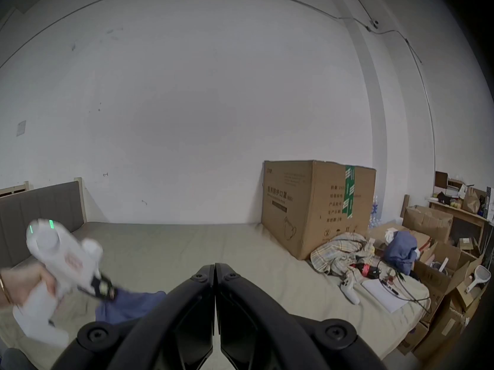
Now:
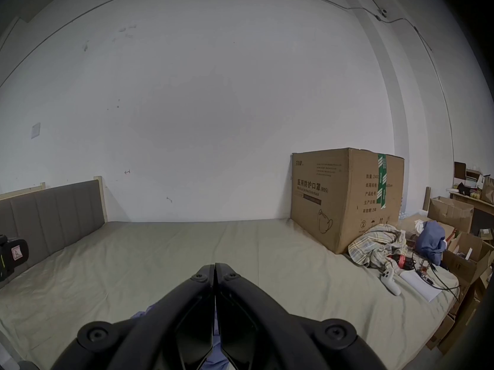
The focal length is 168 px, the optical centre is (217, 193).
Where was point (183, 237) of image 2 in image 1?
[154, 240]
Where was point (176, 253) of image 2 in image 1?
[146, 254]
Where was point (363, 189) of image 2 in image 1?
[327, 199]
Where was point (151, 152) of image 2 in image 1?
[128, 156]
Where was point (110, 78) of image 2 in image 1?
[93, 80]
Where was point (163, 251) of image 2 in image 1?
[135, 252]
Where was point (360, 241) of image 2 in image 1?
[323, 249]
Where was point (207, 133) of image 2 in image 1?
[182, 139]
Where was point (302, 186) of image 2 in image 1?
[271, 194]
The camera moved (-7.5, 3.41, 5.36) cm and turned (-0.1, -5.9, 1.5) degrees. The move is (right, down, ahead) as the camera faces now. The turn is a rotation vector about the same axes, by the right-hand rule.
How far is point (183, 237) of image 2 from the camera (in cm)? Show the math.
Match in image 1: (154, 240)
Lens distortion: small
With the camera's turn undone = (154, 240) rotated by (0.1, 5.9, -1.5) degrees = (174, 240)
Disparity in x = 174 - 183 = -9 px, too small to triangulate
Depth by eye ≈ 90.9 cm
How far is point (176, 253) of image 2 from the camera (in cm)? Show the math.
Match in image 1: (146, 254)
Lens distortion: too large to triangulate
Depth by eye ≈ 73.3 cm
